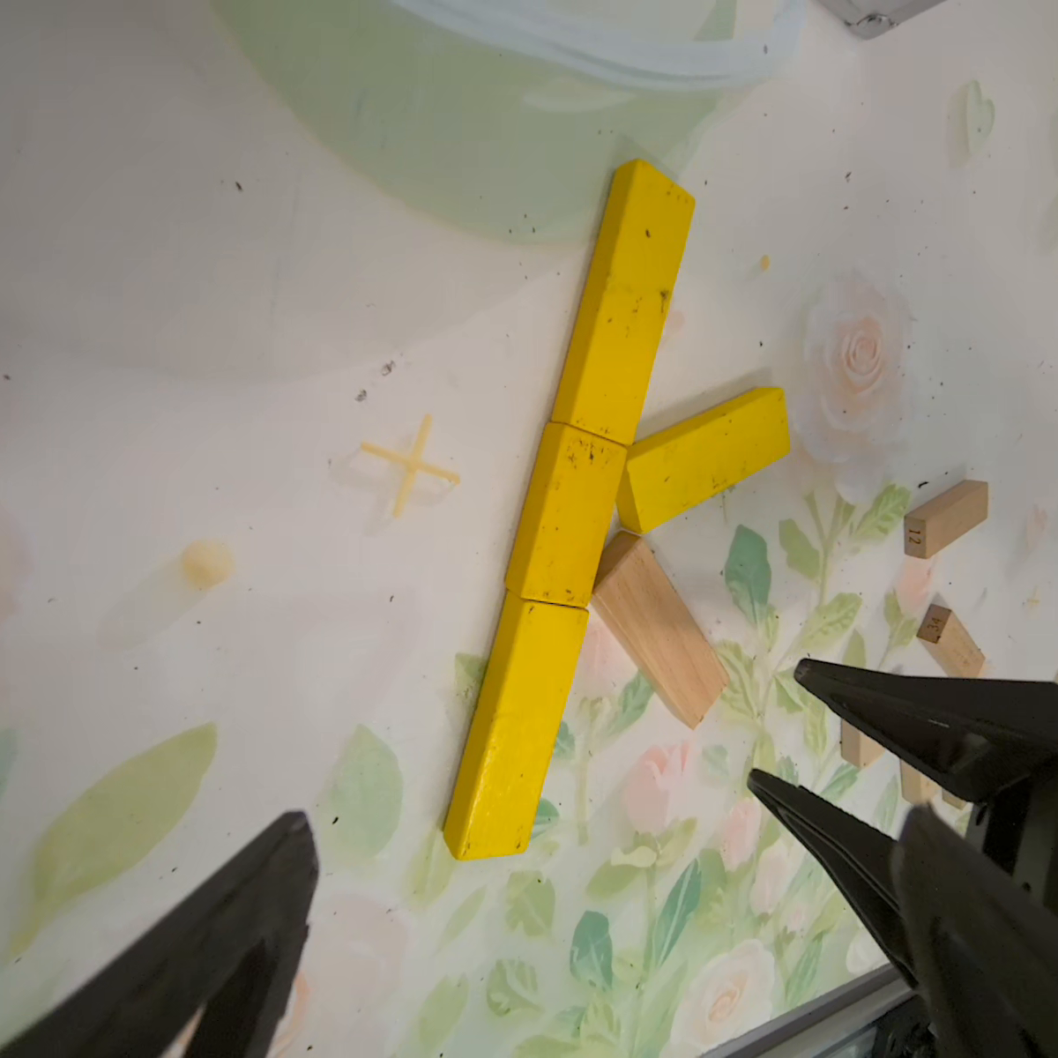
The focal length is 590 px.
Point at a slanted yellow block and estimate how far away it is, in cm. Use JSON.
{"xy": [704, 453], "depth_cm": 24.6}
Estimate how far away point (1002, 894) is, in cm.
7.4
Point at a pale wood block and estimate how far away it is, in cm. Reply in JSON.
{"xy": [645, 614], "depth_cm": 24.2}
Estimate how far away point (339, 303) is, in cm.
17.4
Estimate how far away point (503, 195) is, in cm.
19.7
